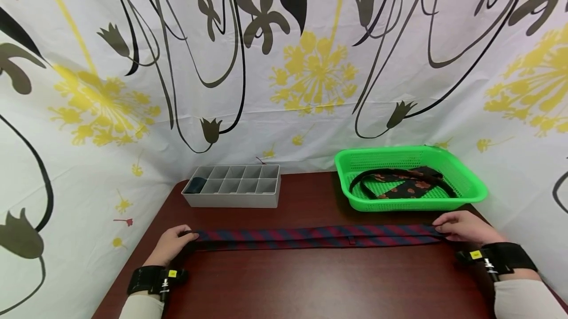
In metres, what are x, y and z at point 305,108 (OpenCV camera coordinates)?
(0.069, -0.170, 0.623)

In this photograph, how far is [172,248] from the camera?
0.511m

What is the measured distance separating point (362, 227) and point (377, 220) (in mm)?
53

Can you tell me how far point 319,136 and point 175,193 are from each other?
57.3 cm

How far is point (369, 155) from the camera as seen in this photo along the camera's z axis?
744 millimetres

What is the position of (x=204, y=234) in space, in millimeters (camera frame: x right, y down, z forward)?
(-221, 236, 591)

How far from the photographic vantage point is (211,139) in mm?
695

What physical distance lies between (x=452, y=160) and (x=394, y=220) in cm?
30.5

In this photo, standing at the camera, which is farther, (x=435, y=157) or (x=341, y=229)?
(x=435, y=157)

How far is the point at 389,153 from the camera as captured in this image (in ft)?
2.425

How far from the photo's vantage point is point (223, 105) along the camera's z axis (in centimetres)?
60.9

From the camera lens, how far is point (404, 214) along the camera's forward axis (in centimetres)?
60.0

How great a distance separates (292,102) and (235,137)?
0.760 ft

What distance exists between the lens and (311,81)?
1.880 feet

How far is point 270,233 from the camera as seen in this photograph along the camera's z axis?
1.936ft

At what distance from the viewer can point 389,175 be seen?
2.400 ft

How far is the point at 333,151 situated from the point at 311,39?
0.398 m

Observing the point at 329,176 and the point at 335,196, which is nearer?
the point at 335,196

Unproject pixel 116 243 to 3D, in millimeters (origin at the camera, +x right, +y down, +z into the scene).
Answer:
(-448, 253, 564)

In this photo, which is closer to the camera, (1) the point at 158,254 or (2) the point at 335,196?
(1) the point at 158,254

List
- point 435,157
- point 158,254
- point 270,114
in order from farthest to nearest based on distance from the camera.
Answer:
1. point 435,157
2. point 270,114
3. point 158,254

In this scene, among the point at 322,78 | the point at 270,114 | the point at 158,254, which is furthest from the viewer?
the point at 270,114

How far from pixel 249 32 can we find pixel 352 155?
528 mm
